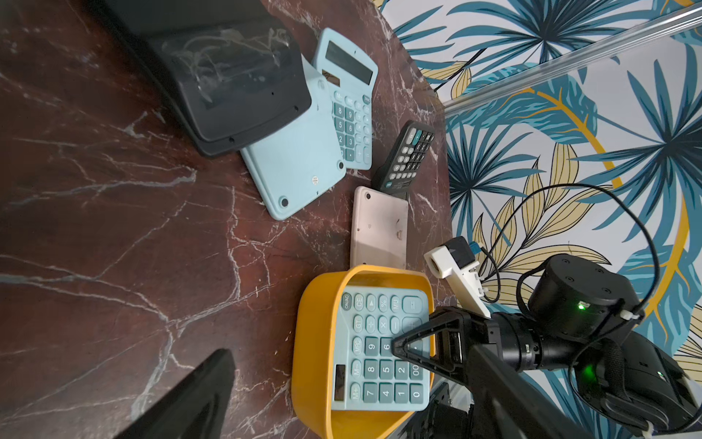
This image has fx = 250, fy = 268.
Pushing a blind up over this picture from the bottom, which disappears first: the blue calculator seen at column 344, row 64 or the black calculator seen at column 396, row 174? The black calculator.
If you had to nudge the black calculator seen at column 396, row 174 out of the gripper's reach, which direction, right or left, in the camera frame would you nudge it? Right.
